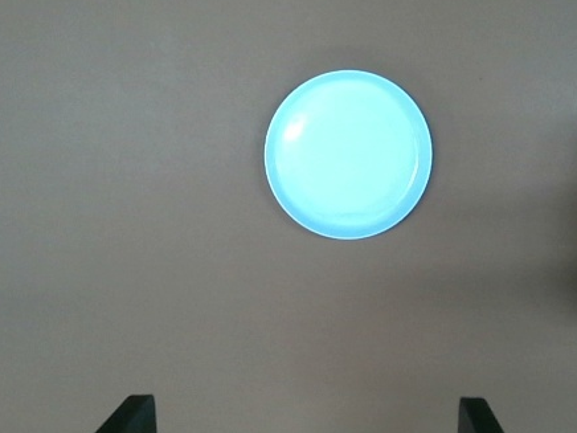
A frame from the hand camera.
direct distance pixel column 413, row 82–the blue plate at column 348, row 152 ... 11 centimeters
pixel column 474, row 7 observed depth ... 55 centimeters
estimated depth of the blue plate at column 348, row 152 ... 58 centimeters
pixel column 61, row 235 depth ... 63 centimeters
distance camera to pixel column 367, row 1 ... 56 centimeters
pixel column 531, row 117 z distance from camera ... 56 centimeters
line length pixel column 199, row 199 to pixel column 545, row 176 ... 40 centimeters
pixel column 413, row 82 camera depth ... 57 centimeters
